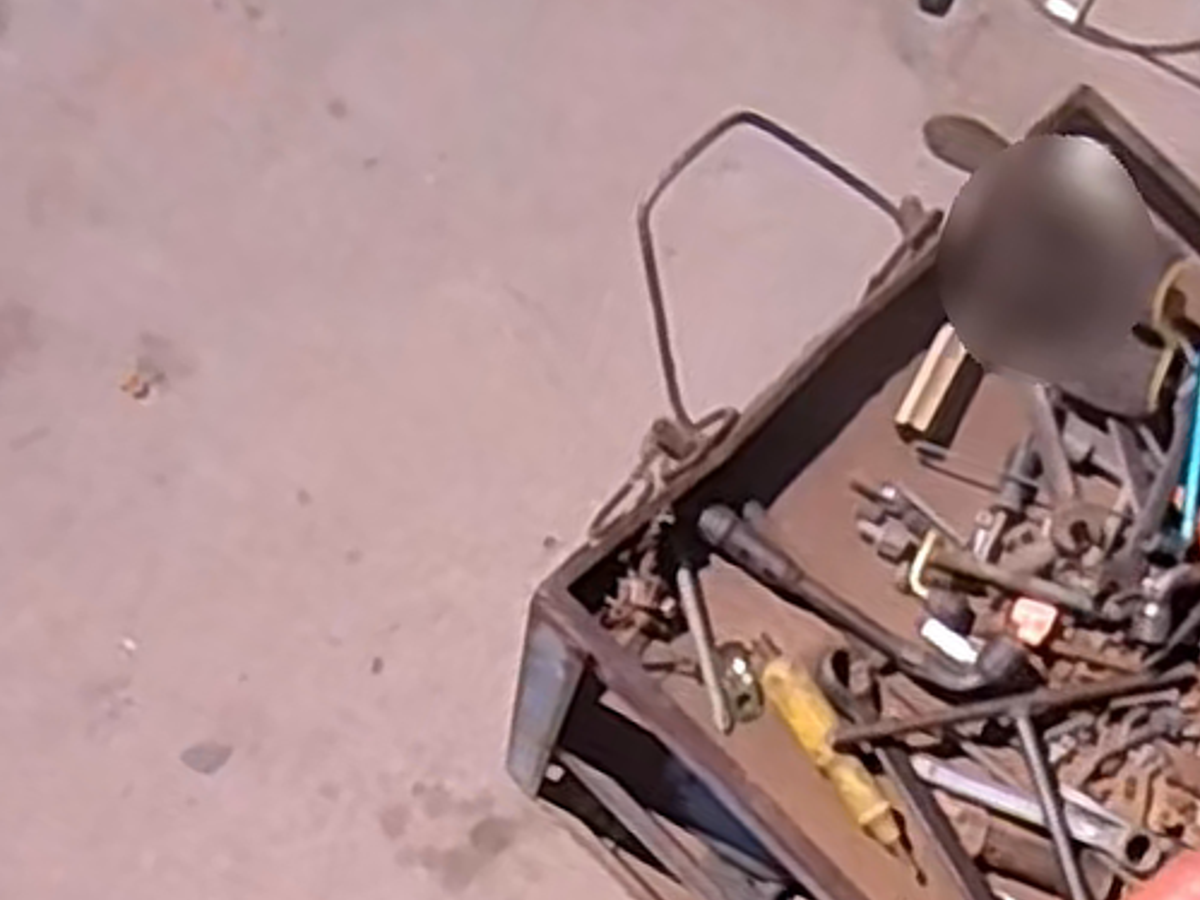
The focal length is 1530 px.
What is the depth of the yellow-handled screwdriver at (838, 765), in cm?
74.2
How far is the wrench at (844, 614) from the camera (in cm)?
75.2
